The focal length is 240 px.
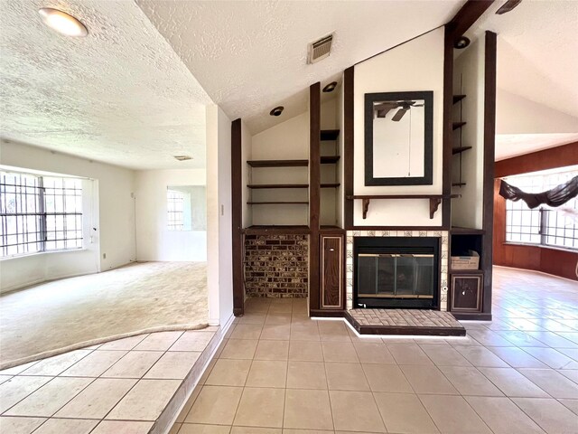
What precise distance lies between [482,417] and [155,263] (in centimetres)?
593

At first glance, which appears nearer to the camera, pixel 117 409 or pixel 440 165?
pixel 117 409

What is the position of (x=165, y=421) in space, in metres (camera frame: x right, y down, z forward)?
(-0.75, 1.25, 1.44)

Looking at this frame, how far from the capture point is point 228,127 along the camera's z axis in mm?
2777

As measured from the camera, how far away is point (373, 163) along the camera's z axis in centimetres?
279

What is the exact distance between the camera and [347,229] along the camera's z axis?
2867 millimetres

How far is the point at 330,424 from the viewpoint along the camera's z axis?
1465 millimetres

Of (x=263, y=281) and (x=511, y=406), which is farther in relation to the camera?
(x=263, y=281)

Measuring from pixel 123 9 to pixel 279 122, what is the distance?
2.50 m

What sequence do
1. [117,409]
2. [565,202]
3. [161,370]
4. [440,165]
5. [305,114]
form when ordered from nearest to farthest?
[117,409]
[161,370]
[440,165]
[305,114]
[565,202]

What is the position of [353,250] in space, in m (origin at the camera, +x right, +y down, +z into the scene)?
(0.79, 0.40, 2.89)

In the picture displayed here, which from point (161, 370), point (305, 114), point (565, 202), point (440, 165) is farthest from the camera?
point (565, 202)

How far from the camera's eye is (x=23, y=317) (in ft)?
8.87

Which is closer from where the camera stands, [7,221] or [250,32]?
[250,32]

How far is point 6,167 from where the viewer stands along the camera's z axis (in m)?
3.45

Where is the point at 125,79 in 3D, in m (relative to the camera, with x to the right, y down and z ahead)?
(-1.25, -1.05, 1.81)

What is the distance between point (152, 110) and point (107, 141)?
160cm

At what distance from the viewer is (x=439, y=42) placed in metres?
2.72

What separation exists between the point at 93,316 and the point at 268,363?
2.20 meters

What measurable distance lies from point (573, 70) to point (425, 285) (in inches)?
125

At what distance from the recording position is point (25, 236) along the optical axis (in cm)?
404

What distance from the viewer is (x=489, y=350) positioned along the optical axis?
223 cm

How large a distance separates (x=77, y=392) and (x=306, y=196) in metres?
3.04
